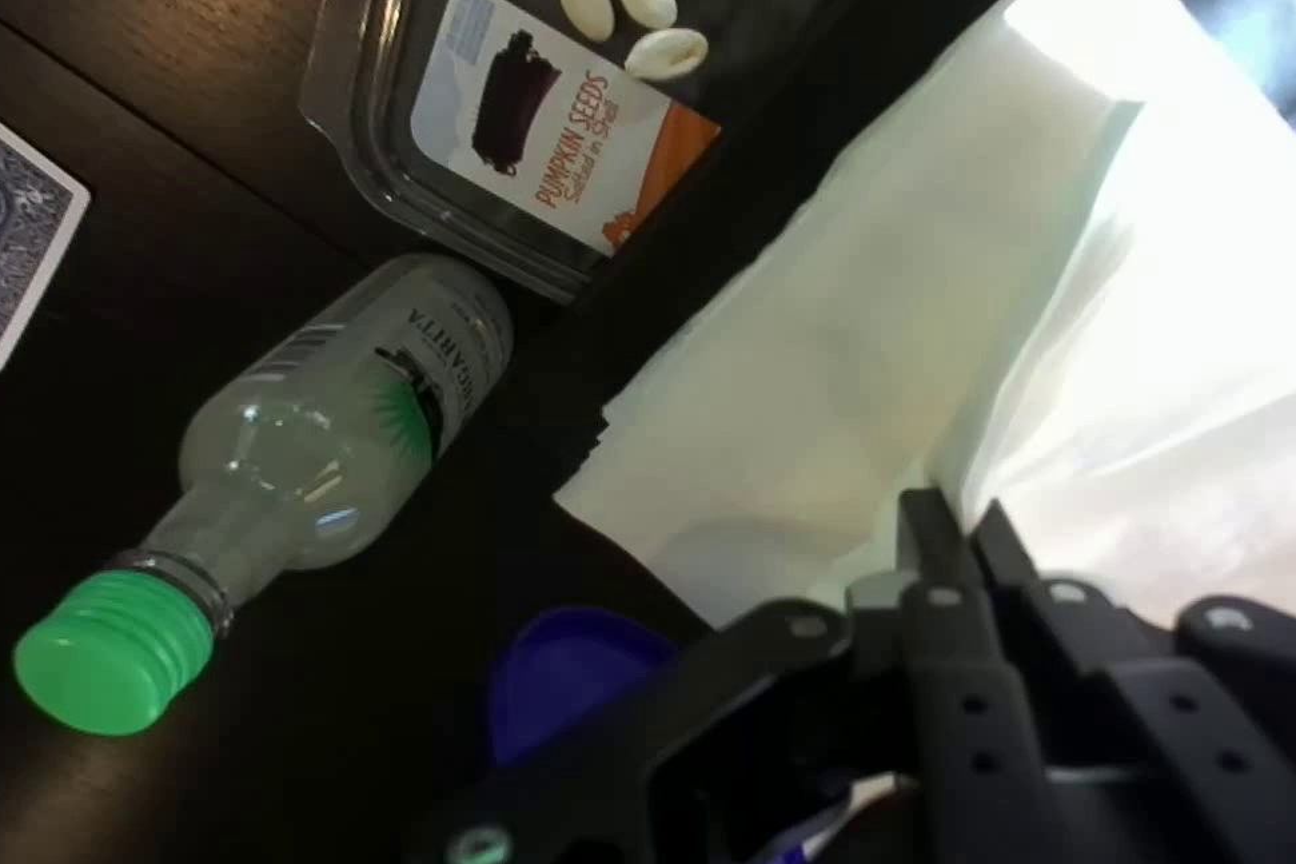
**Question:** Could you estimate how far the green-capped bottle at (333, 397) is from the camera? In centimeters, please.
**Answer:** 22

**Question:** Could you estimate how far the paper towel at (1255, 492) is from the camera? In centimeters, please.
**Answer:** 19

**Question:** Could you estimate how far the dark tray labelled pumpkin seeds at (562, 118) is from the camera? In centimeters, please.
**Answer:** 27

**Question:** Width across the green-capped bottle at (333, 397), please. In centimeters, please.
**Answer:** 4

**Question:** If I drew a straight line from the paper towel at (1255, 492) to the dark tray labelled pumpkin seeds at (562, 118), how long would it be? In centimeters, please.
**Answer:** 20

